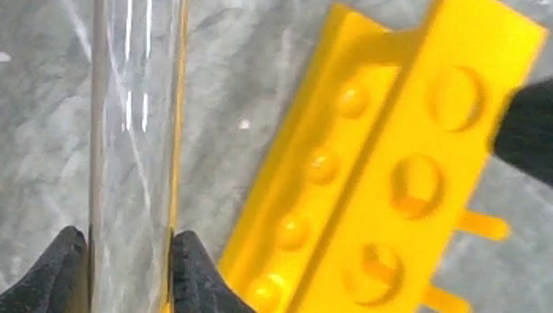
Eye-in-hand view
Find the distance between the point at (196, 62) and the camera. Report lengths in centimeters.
29.7

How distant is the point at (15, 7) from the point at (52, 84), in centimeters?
3.5

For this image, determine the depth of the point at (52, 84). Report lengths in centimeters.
27.7

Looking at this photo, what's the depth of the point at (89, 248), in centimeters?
12.7

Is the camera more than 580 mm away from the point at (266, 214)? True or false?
false

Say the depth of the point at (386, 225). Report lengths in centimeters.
23.0

